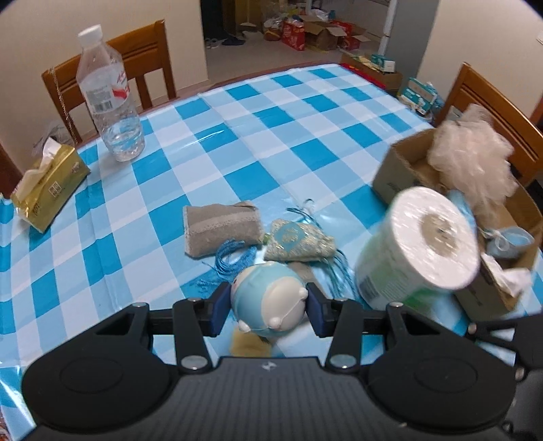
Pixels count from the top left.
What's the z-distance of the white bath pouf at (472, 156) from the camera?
245 mm
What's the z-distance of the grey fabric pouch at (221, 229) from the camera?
272 mm
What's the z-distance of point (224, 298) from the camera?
127 mm
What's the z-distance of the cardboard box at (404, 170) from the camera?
262 mm
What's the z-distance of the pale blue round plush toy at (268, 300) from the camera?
125 mm
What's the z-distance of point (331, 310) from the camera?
107 mm
